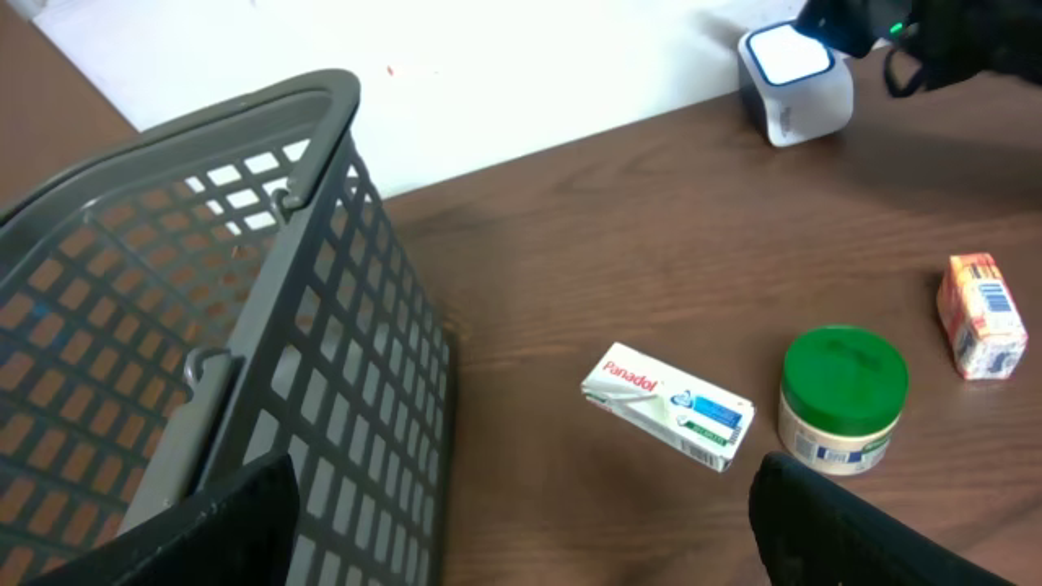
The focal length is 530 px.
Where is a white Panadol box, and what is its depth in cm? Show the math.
Position in the image: (663, 399)
Edge pixels: (596, 367), (741, 440)
Span in pixels = √((741 − 596)² + (440 − 367)²) = 162 px
Actual span ≈ 12.1 cm
Distance from the camera = focal length × actual span / span in pixels = 530 × 12.1 / 162 = 39.6 cm
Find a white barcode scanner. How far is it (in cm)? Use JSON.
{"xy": [793, 75], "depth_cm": 54.7}
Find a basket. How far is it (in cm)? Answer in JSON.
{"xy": [160, 258], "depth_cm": 43.6}
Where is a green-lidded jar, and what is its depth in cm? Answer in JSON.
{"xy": [844, 376], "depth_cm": 30.8}
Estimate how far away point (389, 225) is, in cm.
38.5
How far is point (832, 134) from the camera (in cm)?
56.7
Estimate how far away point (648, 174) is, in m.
0.617
